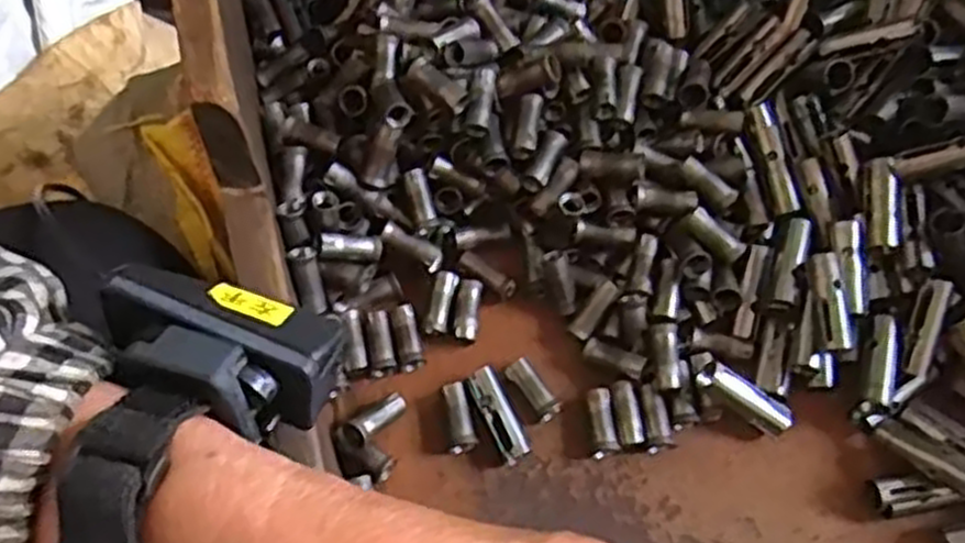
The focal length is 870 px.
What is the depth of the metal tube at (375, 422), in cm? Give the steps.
Opposite edges: (347, 438), (404, 398)
True size ~ 2.6 cm
Apparent size = sqrt((404 - 347)**2 + (438 - 398)**2) = 70 px
Depth = focal length * true size / apparent size = 870 * 2.6 / 70 = 32.3 cm
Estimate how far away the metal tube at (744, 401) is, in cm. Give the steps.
Opposite edges: (699, 370), (790, 428)
True size ~ 4.0 cm
Apparent size = sqrt((790 - 699)**2 + (428 - 370)**2) = 108 px
Depth = focal length * true size / apparent size = 870 * 4.0 / 108 = 32.2 cm
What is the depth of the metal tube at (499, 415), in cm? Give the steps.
Opposite edges: (476, 370), (520, 459)
True size ~ 3.8 cm
Apparent size = sqrt((520 - 476)**2 + (459 - 370)**2) = 99 px
Depth = focal length * true size / apparent size = 870 * 3.8 / 99 = 33.4 cm
